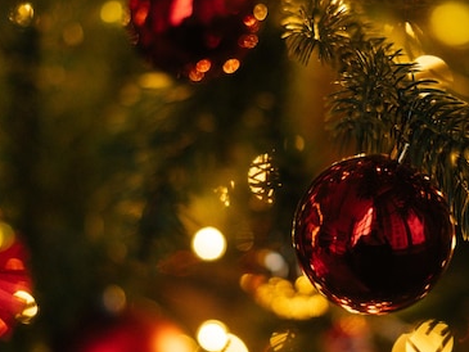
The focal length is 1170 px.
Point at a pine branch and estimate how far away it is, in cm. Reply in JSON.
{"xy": [420, 117], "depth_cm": 44.1}
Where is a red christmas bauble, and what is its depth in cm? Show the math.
Position in the image: (373, 234)
Opposite edges: (302, 201), (445, 267)
Size in the image = √((445 - 302)² + (267 - 201)²) = 157 px
Real size ≈ 6.0 cm
Distance = focal length · real size / size in the image = 1170 · 6.0 / 157 = 44.7 cm
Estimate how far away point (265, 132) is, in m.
0.60
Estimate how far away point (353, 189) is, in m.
0.44
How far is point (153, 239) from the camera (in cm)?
61.3
